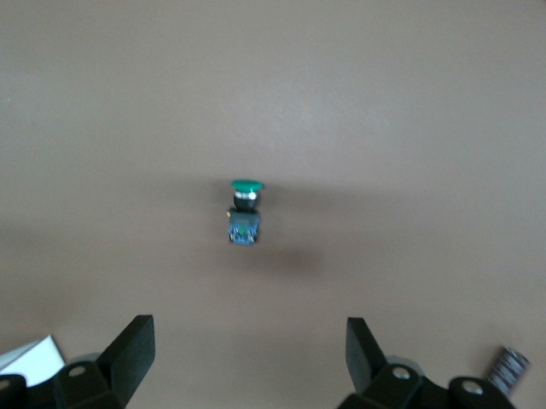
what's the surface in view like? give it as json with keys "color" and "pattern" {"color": "greyish beige", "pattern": "plain"}
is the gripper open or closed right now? it's open
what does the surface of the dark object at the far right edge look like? it's dark with rows of lighter markings or ridges on it.
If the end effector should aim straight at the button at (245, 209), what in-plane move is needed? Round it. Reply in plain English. The in-plane displacement between the gripper axis and the button at (245, 209) amounts to 0.02 m left and 0.03 m up.
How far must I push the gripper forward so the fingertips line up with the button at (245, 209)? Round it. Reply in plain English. The forward offset of the button at (245, 209) from the gripper's fingertips along the approach axis is 0.25 m.
